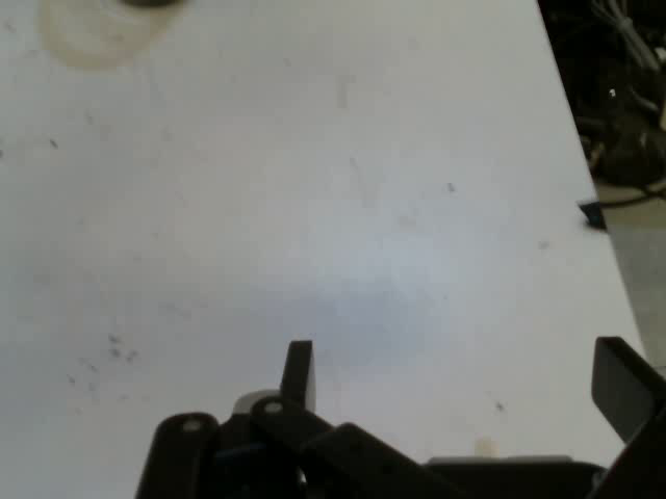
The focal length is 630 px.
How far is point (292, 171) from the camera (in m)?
0.32
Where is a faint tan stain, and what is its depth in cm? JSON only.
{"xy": [93, 35], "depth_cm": 34.2}
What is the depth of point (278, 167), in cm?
32.2
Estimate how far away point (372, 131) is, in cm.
32.8
